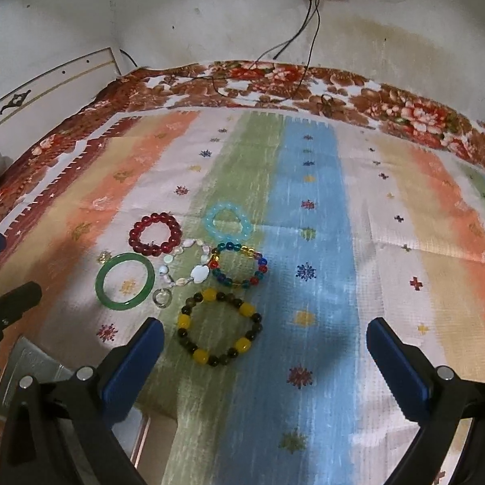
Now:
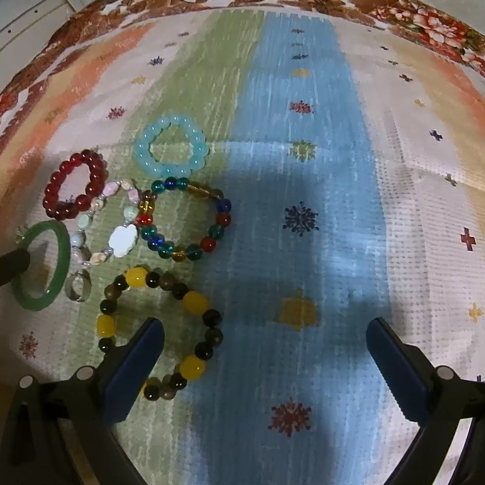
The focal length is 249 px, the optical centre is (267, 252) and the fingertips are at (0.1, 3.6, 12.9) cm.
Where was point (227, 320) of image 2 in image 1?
[264, 320]
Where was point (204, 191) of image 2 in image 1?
[250, 253]
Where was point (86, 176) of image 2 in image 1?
[166, 231]
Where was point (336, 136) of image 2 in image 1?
[329, 225]
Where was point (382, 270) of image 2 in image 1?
[353, 301]
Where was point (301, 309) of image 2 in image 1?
[306, 316]
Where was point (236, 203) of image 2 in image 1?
[269, 261]
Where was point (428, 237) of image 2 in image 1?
[384, 283]
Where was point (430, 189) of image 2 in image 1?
[388, 254]
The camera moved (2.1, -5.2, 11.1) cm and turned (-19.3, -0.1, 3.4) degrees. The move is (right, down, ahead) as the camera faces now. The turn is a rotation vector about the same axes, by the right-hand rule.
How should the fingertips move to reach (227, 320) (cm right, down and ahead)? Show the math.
Same point in image 1: (264, 320)
Lens distortion: small
Corrected for the turn = (264, 320) rotated by (19.3, 0.1, -3.4) degrees = (266, 235)
Shift in y = 235 − 320 = -85 px
Pixels from centre = 235 − 252 = -17 px
Depth = (focal length × move down − pixels from centre × move ahead) ÷ shift = (249 × (-5.2) − (-17) × 11.1) ÷ (-85) = (-1294.8 − (-188.7)) ÷ (-85) = -1106.1 ÷ (-85) = 13.0 cm
Right of the camera ≈ -2.1 cm
Down from the camera ≈ 3.7 cm
From the fingertips = (right, down, depth) − fingertips = (-2.1, 3.7, 13.0) − (0.1, 3.6, 12.9) = (-2.2, 0.1, 0.1) cm
If I closed now, would that point be between the fingertips? maybe
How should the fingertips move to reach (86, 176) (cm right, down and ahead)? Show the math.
Same point in image 1: (166, 231)
Lens distortion: too large to triangulate
Estimated depth ≈ 16.5 cm
Right of the camera ≈ -15.5 cm
Down from the camera ≈ -6.5 cm
From the fingertips = (right, down, depth) − fingertips = (-15.5, -6.5, 16.5) − (0.1, 3.6, 12.9) = (-15.6, -10.1, 3.6) cm
If I closed now, would that point be between the fingertips? no
